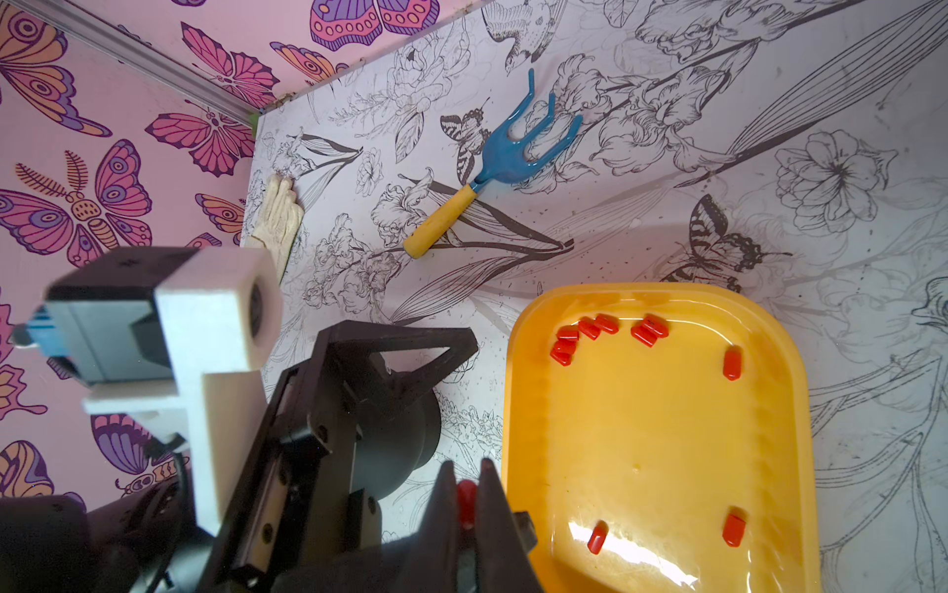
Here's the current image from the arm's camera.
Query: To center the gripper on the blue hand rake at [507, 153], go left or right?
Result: right
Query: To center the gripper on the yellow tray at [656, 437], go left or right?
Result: right
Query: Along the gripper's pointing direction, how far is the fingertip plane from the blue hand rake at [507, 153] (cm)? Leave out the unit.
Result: 30.5
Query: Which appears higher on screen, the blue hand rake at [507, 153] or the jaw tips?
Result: the blue hand rake at [507, 153]
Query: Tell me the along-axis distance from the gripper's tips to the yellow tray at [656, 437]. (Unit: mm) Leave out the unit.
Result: 117
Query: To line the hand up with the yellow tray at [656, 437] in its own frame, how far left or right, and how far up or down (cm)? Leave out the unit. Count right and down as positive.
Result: (14.2, 11.6)
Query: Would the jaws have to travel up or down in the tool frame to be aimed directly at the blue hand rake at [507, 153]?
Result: up
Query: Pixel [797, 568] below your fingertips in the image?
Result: yes
